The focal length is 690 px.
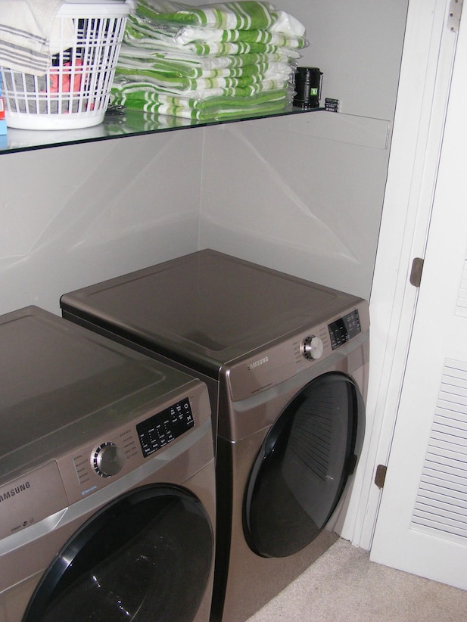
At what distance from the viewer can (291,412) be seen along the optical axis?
5.53 feet

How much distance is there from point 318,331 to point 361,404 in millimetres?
346

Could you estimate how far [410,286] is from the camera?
1.94 metres

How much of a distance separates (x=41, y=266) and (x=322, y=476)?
3.16 ft

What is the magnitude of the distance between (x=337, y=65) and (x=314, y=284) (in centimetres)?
61

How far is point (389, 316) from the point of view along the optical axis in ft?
6.57

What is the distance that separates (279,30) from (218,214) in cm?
67

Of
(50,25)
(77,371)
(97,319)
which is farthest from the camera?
(97,319)

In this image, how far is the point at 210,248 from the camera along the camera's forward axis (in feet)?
7.54

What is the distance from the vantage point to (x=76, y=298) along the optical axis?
1.81 m

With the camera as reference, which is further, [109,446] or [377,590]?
[377,590]

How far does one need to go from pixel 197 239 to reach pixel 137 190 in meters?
0.38

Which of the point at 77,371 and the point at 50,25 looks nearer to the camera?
the point at 50,25

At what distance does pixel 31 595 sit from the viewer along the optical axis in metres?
1.17

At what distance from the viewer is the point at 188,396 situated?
4.62 feet

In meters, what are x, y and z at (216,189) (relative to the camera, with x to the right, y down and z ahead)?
(-0.06, -0.40, 2.25)

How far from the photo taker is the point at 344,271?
207 centimetres

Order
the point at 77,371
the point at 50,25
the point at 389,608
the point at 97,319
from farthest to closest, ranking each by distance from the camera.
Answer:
the point at 389,608 > the point at 97,319 > the point at 77,371 > the point at 50,25

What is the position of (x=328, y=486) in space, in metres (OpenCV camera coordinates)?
(0.28, 0.51, 1.99)

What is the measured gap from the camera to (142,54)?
5.28ft

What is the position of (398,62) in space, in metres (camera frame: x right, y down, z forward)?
(0.43, -0.64, 1.78)

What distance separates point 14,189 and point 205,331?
58cm

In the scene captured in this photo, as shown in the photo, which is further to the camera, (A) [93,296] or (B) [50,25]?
(A) [93,296]
